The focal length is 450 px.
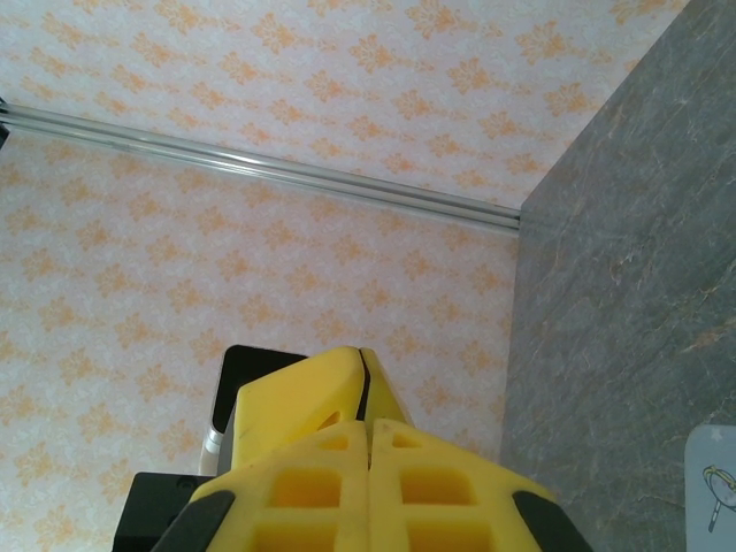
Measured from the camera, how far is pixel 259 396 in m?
0.111

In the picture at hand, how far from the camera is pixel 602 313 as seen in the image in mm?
438

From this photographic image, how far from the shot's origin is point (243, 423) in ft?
0.346

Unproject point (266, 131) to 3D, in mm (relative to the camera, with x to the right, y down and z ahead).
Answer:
(-177, -234, 747)

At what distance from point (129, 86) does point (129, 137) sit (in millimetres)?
131

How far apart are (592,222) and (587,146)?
116mm

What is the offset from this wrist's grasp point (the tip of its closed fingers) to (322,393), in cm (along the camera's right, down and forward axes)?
(-1.1, -0.8, 0.6)

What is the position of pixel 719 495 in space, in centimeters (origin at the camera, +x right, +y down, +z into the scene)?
(14.0, 9.0, 18.0)

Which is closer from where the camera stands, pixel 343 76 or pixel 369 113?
pixel 343 76

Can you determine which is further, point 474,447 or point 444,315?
point 444,315

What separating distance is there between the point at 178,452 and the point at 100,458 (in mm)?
112

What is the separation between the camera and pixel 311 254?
782mm

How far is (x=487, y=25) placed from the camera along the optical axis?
0.484 meters

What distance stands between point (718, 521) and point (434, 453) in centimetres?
17.9

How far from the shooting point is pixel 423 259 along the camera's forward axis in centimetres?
79.6

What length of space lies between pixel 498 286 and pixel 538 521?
761mm

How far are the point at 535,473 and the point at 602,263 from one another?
0.813 ft

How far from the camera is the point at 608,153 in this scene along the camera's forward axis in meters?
0.489

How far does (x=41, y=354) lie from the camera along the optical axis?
2.273 ft

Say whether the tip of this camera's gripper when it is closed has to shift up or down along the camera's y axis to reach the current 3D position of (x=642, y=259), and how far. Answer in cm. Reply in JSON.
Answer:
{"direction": "up", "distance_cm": 4.6}

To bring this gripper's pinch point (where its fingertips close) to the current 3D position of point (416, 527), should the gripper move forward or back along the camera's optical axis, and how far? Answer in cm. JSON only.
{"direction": "back", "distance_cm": 3.5}

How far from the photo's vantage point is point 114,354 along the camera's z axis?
70.0 cm

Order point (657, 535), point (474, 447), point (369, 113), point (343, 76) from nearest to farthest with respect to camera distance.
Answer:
point (657, 535)
point (343, 76)
point (369, 113)
point (474, 447)

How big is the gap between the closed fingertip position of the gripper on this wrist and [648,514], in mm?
331

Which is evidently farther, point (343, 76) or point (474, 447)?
point (474, 447)

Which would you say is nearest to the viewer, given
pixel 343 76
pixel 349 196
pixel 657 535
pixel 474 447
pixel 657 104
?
pixel 657 535

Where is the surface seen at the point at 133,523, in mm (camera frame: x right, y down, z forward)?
(-76, 80, 142)
